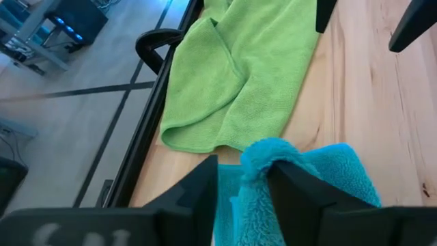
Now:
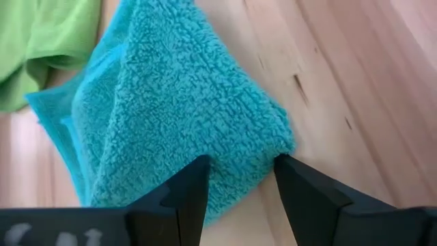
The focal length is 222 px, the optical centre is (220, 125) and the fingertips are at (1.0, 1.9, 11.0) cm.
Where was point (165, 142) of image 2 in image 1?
out of view
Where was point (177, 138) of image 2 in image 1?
out of view
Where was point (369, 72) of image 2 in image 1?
out of view
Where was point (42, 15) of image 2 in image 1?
[236, 103]
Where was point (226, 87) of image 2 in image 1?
out of view
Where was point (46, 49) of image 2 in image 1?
[241, 142]
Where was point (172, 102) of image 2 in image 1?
out of view
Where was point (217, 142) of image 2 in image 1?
out of view
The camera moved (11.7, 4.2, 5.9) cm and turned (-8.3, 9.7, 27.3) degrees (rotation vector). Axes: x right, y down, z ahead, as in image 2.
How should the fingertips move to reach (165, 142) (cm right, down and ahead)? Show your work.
Match in image 1: out of view, so can't triangulate
Estimated depth ≈ 12.0 cm
Right of the camera = (x - centre x) × depth / focal length = (165 - 220) × 12.0 / 222 = -3.0 cm
Down from the camera = (y - centre y) × depth / focal length = (142 - 125) × 12.0 / 222 = 0.9 cm
Offset = (right, down, depth) - fingertips = (-3.0, 0.9, 12.0) - (1.0, 1.9, 11.0) = (-4.0, -1.0, 1.0) cm
Between the fingers? maybe
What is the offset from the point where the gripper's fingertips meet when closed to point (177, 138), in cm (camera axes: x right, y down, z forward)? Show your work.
Match in image 1: out of view, so can't triangulate
Estimated depth ≈ 11.8 cm
Right of the camera = (x - centre x) × depth / focal length = (177 - 220) × 11.8 / 222 = -2.3 cm
Down from the camera = (y - centre y) × depth / focal length = (138 - 125) × 11.8 / 222 = 0.7 cm
Offset = (right, down, depth) - fingertips = (-2.3, 0.7, 11.8) - (1.0, 1.9, 11.0) = (-3.3, -1.2, 0.8) cm
Between the fingers? maybe
